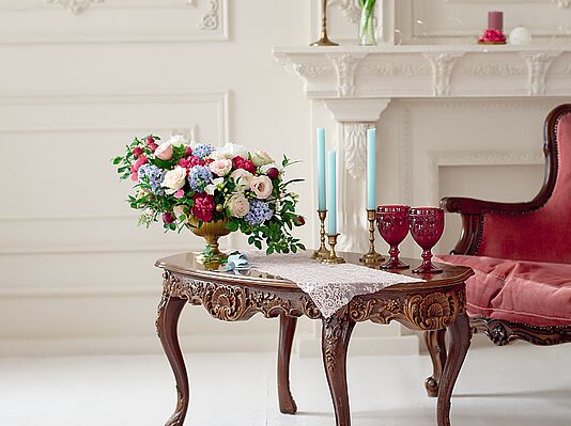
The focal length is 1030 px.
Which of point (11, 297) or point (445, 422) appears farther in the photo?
point (11, 297)

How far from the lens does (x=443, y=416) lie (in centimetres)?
271

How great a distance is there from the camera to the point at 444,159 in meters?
4.37

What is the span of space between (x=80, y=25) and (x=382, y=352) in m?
1.88

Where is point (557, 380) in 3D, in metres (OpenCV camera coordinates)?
(0.98, 0.61, 3.66)

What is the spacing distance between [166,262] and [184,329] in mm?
1571

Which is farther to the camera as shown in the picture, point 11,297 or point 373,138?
point 11,297

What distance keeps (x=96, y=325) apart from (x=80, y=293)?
15cm

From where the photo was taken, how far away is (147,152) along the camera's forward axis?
2.88 metres

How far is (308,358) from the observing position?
4243mm

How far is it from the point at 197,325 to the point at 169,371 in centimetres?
51

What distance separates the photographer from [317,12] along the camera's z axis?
4.31 metres

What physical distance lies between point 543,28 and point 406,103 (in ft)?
2.25

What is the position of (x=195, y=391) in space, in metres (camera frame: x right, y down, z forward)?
(-0.31, 0.62, 3.59)

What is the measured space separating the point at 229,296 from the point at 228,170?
13.3 inches

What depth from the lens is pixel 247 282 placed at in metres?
2.57

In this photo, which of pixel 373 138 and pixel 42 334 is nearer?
pixel 373 138

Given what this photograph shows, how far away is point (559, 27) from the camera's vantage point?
4375mm

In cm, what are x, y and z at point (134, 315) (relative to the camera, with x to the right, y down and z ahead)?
(-65, 44, 447)

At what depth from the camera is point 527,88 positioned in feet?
13.9

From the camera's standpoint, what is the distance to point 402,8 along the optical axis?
436 centimetres
